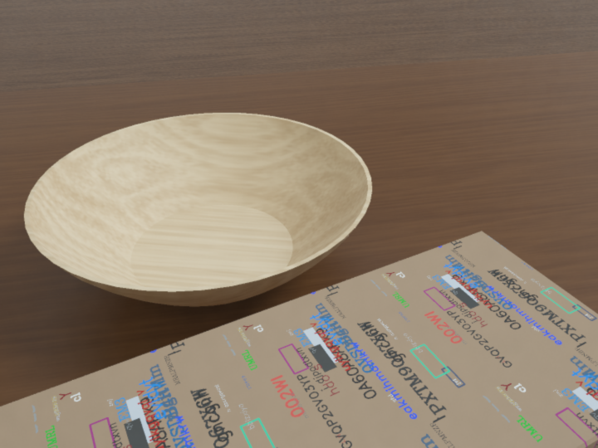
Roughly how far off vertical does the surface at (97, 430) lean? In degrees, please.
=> 90
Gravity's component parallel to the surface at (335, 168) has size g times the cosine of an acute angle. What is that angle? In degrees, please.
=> 37
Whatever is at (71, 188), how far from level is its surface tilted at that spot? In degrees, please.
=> 53
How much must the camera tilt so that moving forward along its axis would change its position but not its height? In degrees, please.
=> 35
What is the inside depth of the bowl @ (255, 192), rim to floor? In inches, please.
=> 1.8
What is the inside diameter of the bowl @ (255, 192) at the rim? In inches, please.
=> 6.9
